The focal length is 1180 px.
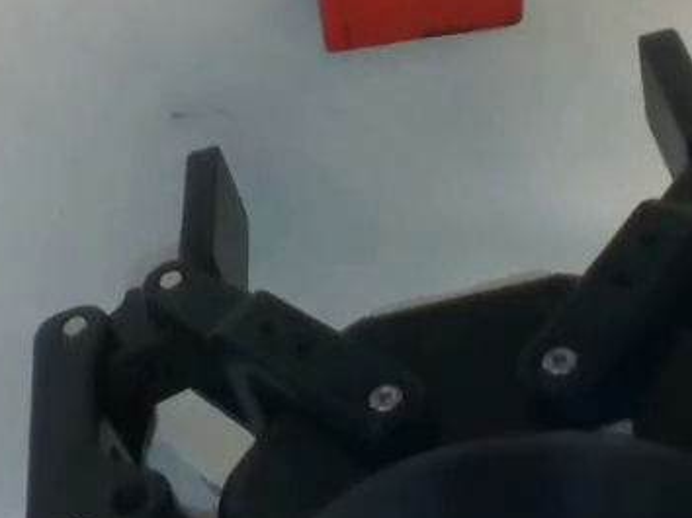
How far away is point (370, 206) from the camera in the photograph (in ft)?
1.310

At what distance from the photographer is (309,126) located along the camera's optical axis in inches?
14.69

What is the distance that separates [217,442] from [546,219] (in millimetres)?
153

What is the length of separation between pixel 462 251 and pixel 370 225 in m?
0.036

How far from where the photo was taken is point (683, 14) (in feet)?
1.183

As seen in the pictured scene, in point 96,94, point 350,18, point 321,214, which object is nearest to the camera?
point 350,18

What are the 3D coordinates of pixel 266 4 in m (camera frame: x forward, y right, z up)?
(0.340, -0.023, 0.073)

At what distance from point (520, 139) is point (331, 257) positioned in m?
0.077

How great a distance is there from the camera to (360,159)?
385mm

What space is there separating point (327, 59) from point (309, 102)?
0.053 feet

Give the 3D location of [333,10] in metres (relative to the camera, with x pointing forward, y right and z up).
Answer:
(0.285, -0.003, 0.059)

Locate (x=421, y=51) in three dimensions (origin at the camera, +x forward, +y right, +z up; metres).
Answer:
(0.358, 0.022, 0.062)

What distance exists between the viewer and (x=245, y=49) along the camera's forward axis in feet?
1.148

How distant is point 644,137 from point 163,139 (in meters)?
0.155

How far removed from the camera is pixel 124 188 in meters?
0.382

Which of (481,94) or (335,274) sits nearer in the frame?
(481,94)

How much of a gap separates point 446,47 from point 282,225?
85mm

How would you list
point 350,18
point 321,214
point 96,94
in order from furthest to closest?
1. point 321,214
2. point 96,94
3. point 350,18

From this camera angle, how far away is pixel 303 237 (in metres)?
0.406

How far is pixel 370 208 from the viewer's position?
1.313ft

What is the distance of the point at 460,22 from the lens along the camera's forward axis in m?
0.292

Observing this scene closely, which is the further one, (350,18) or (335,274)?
(335,274)
